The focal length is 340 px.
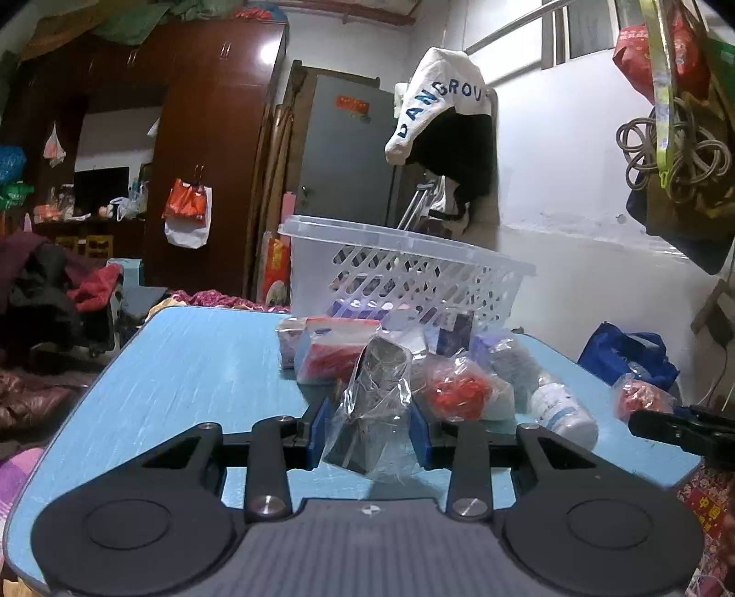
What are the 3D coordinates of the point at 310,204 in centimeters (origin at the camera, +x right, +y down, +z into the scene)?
(-45.4, -97.3, 260.8)

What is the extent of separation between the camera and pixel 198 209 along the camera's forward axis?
2050 mm

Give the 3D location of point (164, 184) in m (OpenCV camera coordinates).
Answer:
(-1.453, -1.013, 1.985)

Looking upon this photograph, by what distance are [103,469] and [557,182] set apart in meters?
1.280

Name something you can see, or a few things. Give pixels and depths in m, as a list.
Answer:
- red-and-white packet (335,349): 0.236 m
- grey wrapped ball (514,363): 0.297 m
- red bag (641,399): 0.172 m
- blue table (183,367): 0.270 m
- blue bag (624,353): 0.672 m
- white bottle (565,411): 0.195 m

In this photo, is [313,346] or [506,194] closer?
[313,346]

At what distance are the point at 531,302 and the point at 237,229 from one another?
1955 millimetres

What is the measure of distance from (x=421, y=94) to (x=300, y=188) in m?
1.625

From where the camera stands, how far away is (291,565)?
0.047 m

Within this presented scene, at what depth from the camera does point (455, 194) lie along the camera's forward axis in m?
1.361

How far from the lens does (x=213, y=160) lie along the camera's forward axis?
79.73 inches

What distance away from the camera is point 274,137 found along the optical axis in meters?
2.395

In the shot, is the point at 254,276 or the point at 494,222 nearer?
the point at 494,222

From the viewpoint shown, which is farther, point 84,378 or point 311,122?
point 311,122

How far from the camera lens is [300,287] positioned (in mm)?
325

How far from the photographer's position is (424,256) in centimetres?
31.4

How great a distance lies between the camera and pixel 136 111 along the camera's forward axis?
208.5cm

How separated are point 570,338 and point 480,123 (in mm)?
1018
